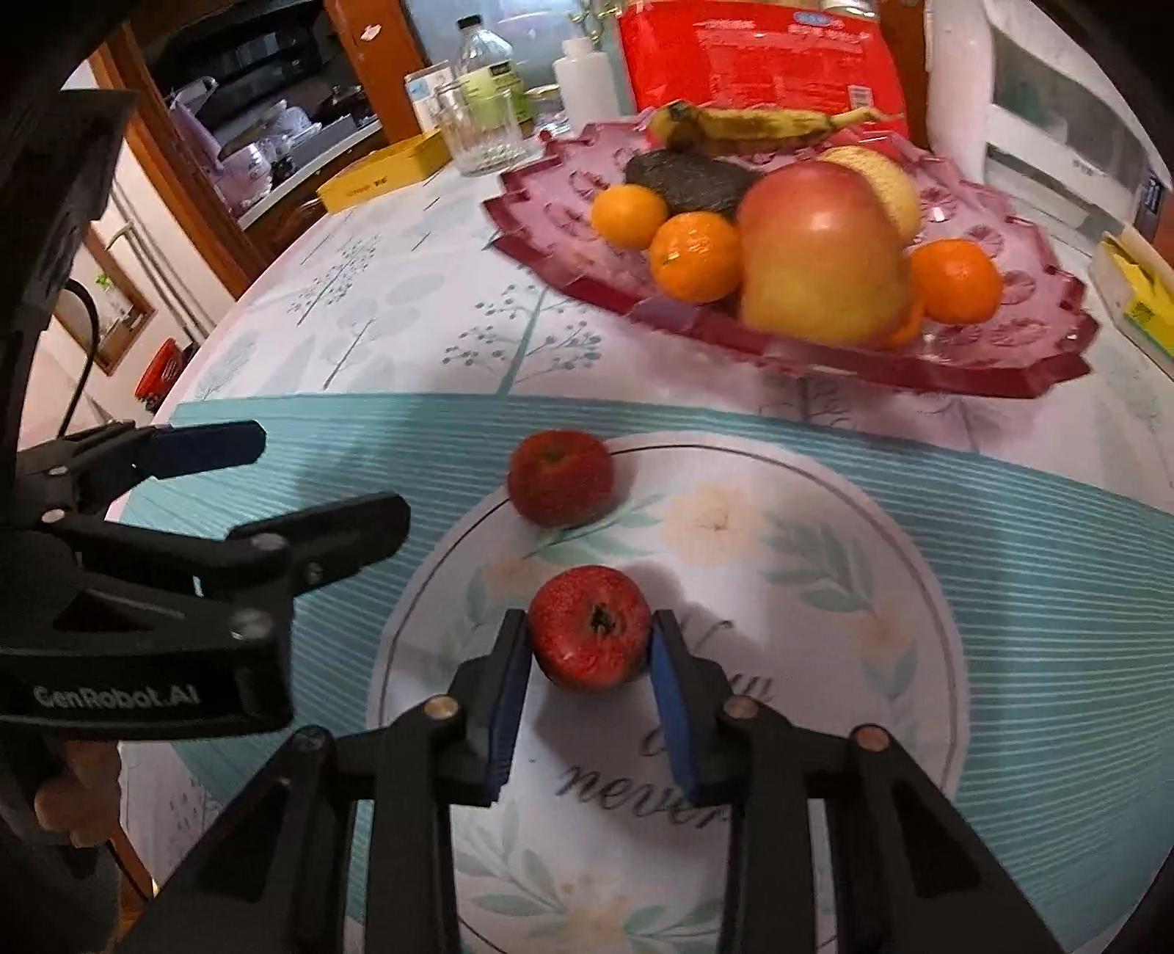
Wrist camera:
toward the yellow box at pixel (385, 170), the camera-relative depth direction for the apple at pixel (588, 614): farther
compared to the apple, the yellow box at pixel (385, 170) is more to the left in this shot.
